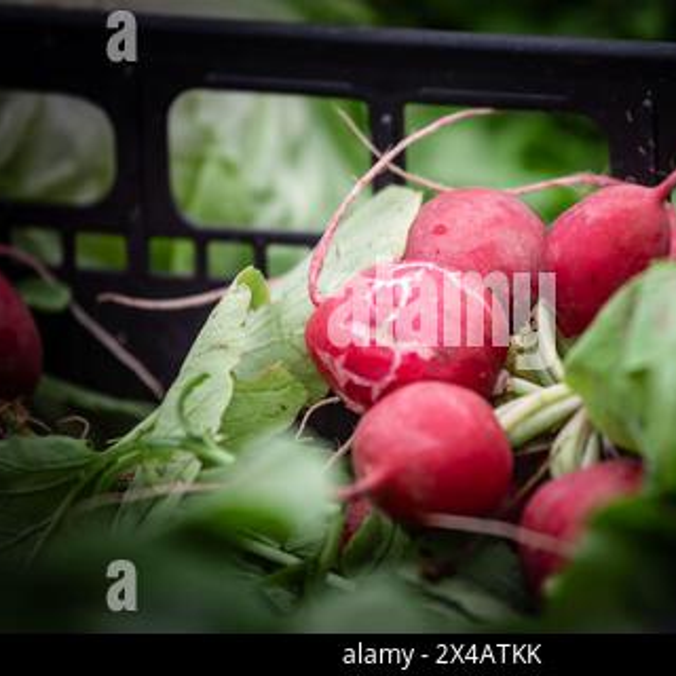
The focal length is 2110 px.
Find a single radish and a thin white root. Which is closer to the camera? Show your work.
Single radish: at (402, 317), depth ≈ 40.5 cm
Thin white root: at (512, 191), depth ≈ 45.9 cm
Comparison: 40.5 < 45.9
Closer: single radish
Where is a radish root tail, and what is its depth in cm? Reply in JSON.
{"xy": [368, 180], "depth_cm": 44.6}
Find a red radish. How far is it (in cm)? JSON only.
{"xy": [617, 233], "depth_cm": 40.4}
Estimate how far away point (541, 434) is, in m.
0.400
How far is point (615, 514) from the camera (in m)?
0.334
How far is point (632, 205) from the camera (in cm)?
40.5
